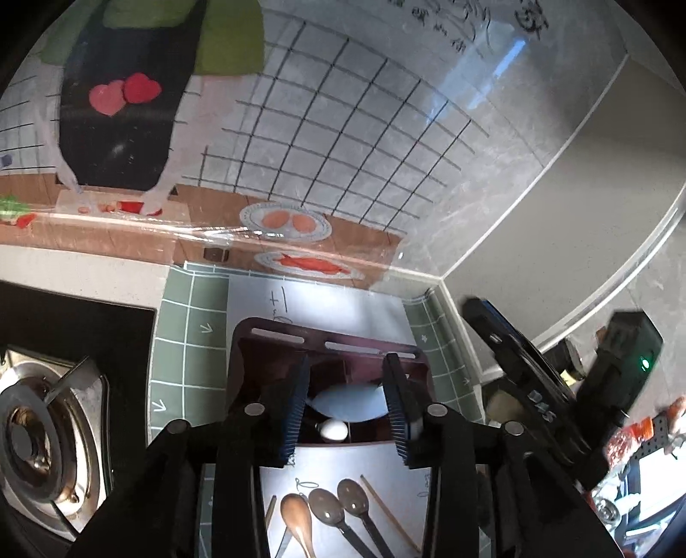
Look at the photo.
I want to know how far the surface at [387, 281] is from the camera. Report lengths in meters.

That's 0.435 meters.

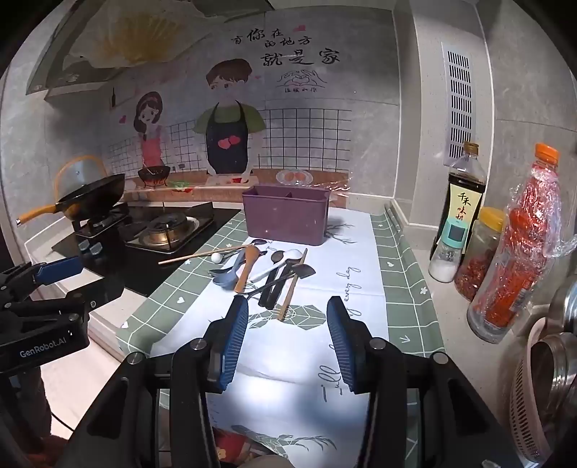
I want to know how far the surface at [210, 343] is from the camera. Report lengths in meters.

That's 0.077 meters.

